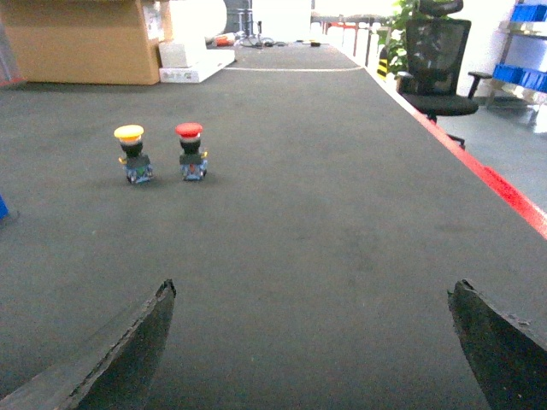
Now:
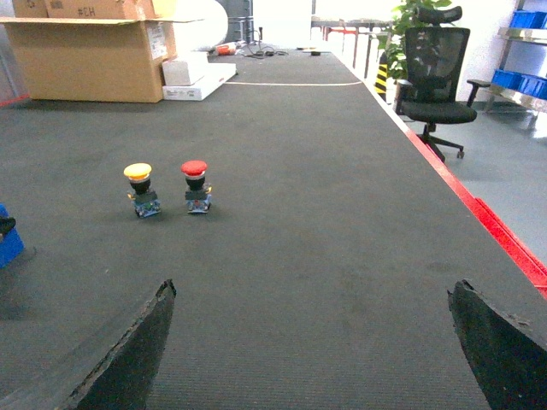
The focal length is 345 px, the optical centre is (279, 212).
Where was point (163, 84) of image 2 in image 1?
[160, 66]
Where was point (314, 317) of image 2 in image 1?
[316, 274]
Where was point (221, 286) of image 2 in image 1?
[217, 246]
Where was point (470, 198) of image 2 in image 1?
[479, 167]
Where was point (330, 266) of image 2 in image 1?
[333, 227]
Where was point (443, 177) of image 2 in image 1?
[449, 148]
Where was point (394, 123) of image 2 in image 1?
[396, 103]
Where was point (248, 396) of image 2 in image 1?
[244, 351]
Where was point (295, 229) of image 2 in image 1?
[295, 194]
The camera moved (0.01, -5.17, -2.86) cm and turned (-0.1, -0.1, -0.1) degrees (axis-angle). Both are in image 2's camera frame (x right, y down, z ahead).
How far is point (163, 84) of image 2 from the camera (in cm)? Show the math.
Same point in image 1: (160, 66)
Lens distortion: small
Corrected for the turn = (160, 66) rotated by (0.1, 0.1, 0.1) degrees = (161, 65)
Disparity in y = 65 - 84 = -19 px
Pixels from centre = 65 - 212 = -147 px
Depth = (focal length × move down - pixels from centre × move ahead) / disparity = (345 × (-5.17) - (-147) × (-2.86)) / (-19) = (-1783.65 - 420.42) / (-19) = -2204.07 / (-19) = 116.0 cm
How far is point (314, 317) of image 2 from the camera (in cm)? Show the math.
Same point in image 1: (316, 274)
Lens distortion: small
Corrected for the turn = (316, 274) rotated by (0.1, 0.1, 0.1) degrees = (316, 273)
Disparity in y = 273 - 317 = -44 px
Pixels from centre = 273 - 212 = 61 px
Depth = (focal length × move down - pixels from centre × move ahead) / disparity = (345 × (-5.17) - 61 × (-2.86)) / (-44) = (-1783.65 - (-174.46)) / (-44) = -1609.19 / (-44) = 36.6 cm
